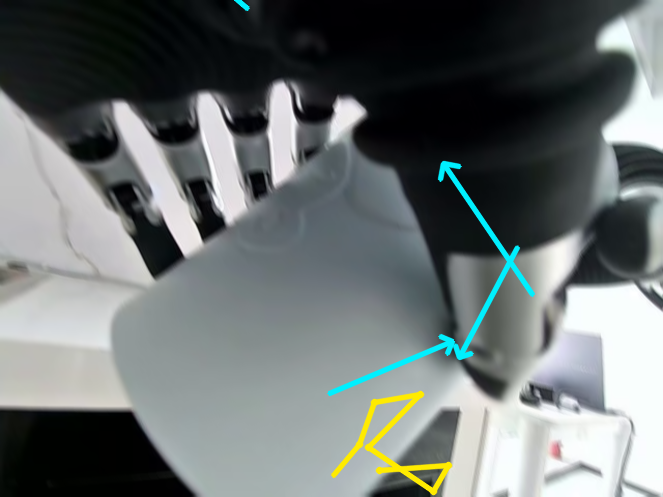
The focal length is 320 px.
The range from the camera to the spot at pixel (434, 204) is 6.3 centimetres.
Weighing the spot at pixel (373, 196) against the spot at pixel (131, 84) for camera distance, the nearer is the spot at pixel (131, 84).
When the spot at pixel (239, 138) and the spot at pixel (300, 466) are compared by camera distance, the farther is the spot at pixel (239, 138).
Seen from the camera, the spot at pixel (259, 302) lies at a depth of 9.7 centimetres.
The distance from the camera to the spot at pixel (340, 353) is 9.4 centimetres.
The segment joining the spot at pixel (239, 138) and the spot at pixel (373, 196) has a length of 8.5 centimetres.
